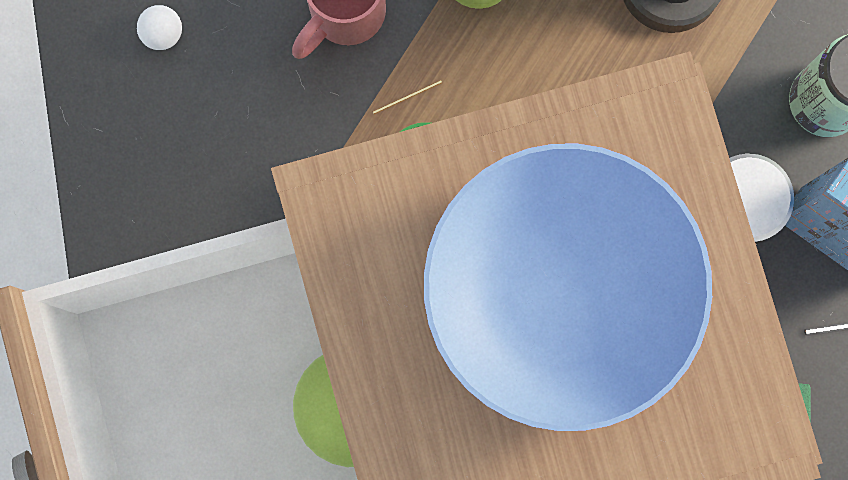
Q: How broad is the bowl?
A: roughly 0.16 m
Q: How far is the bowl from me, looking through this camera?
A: roughly 0.97 m
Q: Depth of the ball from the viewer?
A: roughly 1.47 m
